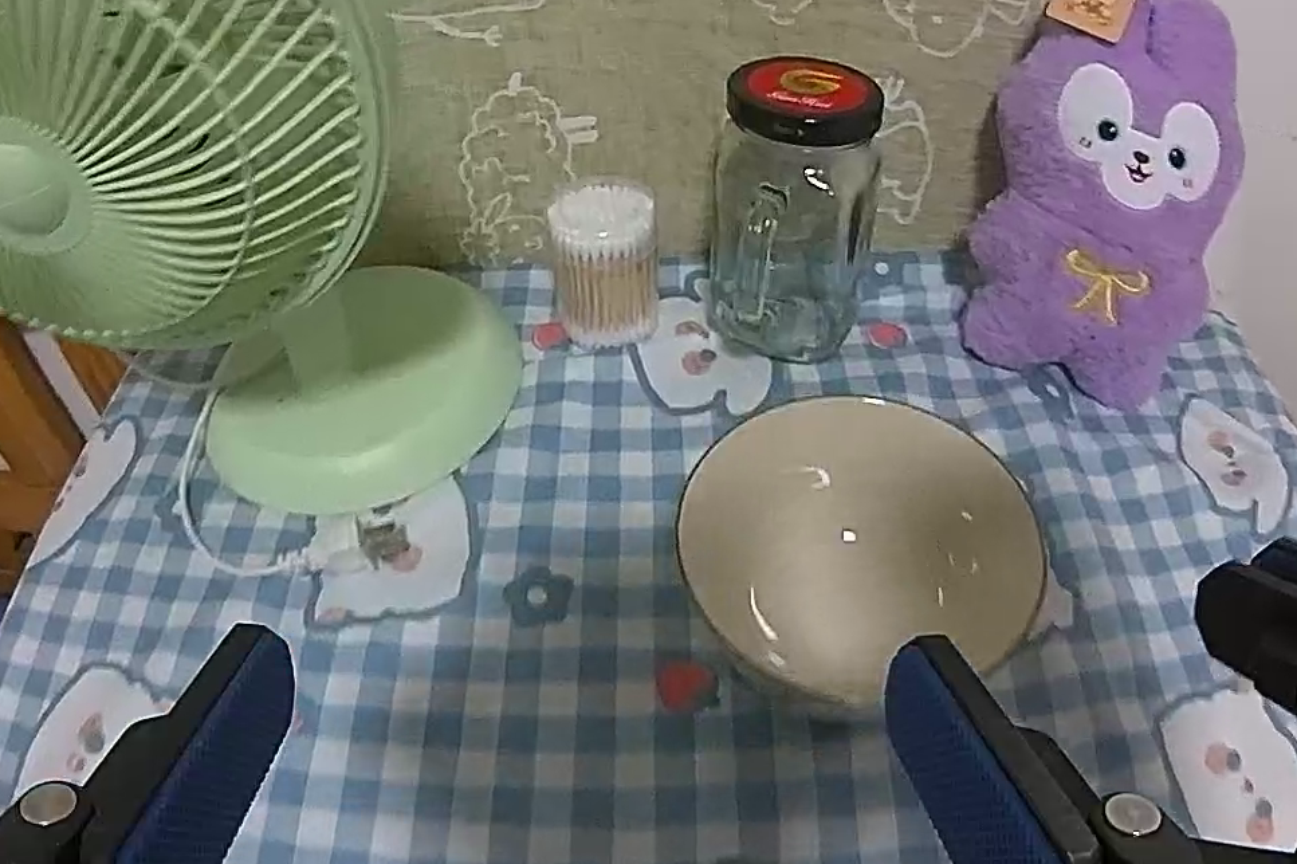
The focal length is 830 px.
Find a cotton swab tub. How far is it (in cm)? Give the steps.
Location: (605, 266)
Opposite edges: (599, 182), (606, 344)
Size in the image = √((606 - 599)² + (344 - 182)²) = 162 px
Actual size ≈ 8.4 cm
Distance from the camera = focal length × actual size / size in the image = 830 × 8.4 / 162 = 43.0 cm
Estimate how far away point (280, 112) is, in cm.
20.3
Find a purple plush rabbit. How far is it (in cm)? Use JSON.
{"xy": [1107, 195], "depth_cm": 32.6}
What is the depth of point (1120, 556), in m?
0.315
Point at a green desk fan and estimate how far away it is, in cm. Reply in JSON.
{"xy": [107, 129], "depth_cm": 18.4}
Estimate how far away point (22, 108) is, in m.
0.176
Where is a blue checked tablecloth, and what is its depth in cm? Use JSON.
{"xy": [522, 762], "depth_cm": 28.2}
